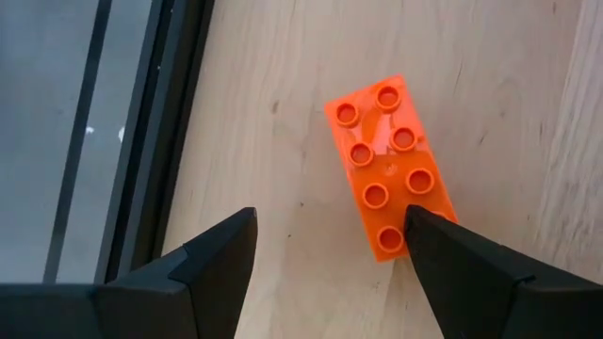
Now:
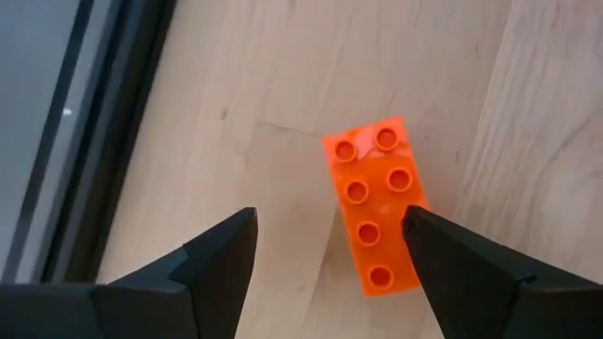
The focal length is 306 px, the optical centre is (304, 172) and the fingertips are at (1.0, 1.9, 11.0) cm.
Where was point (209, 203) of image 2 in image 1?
[266, 201]
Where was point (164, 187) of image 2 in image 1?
[217, 187]
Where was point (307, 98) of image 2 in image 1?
[364, 80]
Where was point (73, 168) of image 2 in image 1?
[127, 169]
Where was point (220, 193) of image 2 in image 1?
[278, 190]
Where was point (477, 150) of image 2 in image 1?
[563, 122]
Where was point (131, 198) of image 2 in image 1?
[184, 200]
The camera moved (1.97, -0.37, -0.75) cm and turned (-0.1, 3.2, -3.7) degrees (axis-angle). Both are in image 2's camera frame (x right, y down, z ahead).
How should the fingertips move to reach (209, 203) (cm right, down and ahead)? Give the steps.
Match in image 1: (266, 201)
Lens distortion: small
Corrected for the turn = (266, 201) rotated by (0.1, -3.2, 3.7) degrees = (247, 198)
Disparity in x = 247 − 209 = 38 px
Pixels from centre = 247 − 304 = -57 px
Depth = (focal length × move right − pixels from centre × move ahead) / disparity = (306 × 1.97 − (-57) × (-0.75)) / 38 = (602.82 − 42.75) / 38 = 560.07 / 38 = 14.7 cm
Right of the camera = (x − centre x) × depth / focal length = (209 − 304) × 14.7 / 306 = -4.6 cm
Down from the camera = (y − centre y) × depth / focal length = (203 − 172) × 14.7 / 306 = 1.5 cm
Offset = (right, down, depth) − fingertips = (-4.6, 1.5, 14.7) − (1.0, 1.9, 11.0) = (-5.6, -0.4, 3.7) cm
If I closed now, would that point be between the fingertips? no
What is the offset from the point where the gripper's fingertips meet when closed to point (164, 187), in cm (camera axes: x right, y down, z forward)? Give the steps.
Match in image 1: (217, 187)
Lens distortion: small
Corrected for the turn = (217, 187) rotated by (0.1, -3.2, 3.7) degrees = (197, 180)
Disparity in x = 197 − 164 = 33 px
Pixels from centre = 197 − 304 = -107 px
Depth = (focal length × move right − pixels from centre × move ahead) / disparity = (306 × 1.97 − (-107) × (-0.75)) / 33 = (602.82 − 80.25) / 33 = 522.57 / 33 = 15.8 cm
Right of the camera = (x − centre x) × depth / focal length = (164 − 304) × 15.8 / 306 = -7.2 cm
Down from the camera = (y − centre y) × depth / focal length = (187 − 172) × 15.8 / 306 = 0.8 cm
Offset = (right, down, depth) − fingertips = (-7.2, 0.8, 15.8) − (1.0, 1.9, 11.0) = (-8.2, -1.1, 4.8) cm
If I closed now, would that point be between the fingertips? no
